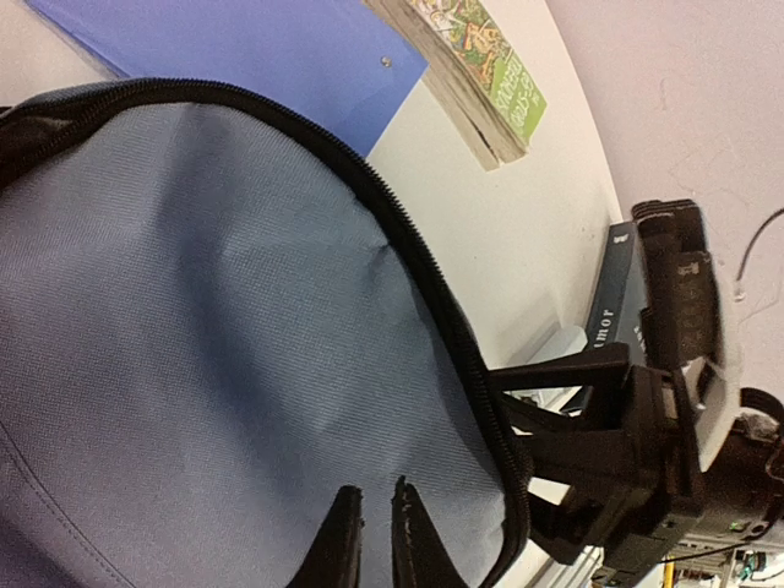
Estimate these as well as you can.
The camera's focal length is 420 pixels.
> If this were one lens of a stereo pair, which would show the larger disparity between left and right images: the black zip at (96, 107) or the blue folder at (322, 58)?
The black zip.
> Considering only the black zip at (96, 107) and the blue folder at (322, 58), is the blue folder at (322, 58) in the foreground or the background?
The background.
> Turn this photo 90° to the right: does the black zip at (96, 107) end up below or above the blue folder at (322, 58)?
Above.
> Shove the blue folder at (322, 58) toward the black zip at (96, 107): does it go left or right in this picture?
Left.
